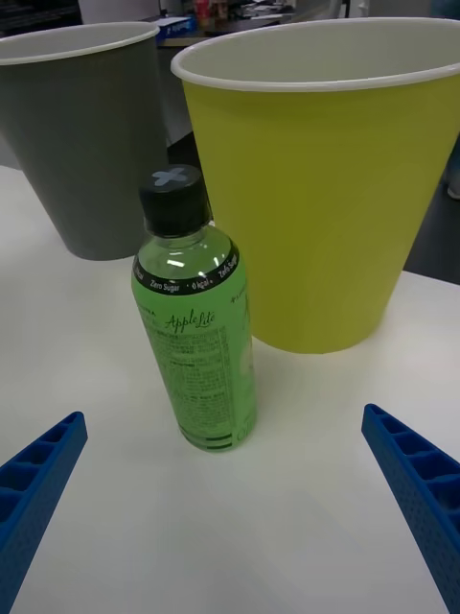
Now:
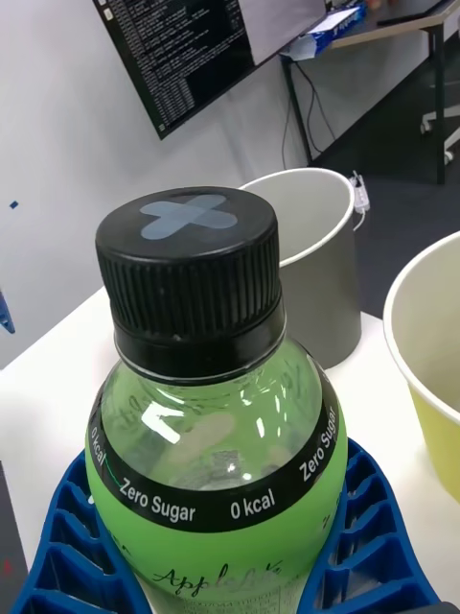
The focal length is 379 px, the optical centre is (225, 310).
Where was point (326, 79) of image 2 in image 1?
[161, 84]
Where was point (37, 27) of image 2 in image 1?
out of view
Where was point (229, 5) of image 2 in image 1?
out of view
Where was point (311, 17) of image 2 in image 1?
[146, 11]
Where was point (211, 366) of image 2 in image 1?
moved
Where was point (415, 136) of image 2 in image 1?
hidden
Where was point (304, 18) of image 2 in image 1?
[139, 9]
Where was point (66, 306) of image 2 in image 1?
out of view
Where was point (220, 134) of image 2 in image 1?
hidden
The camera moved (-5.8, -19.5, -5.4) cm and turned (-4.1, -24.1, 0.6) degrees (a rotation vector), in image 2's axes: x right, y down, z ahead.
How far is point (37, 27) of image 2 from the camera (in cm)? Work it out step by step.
In image 1: out of view, so can't triangulate
Estimated depth ≈ 137.3 cm
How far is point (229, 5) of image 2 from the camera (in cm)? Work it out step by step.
In image 1: out of view, so can't triangulate
Estimated depth ≈ 150.3 cm
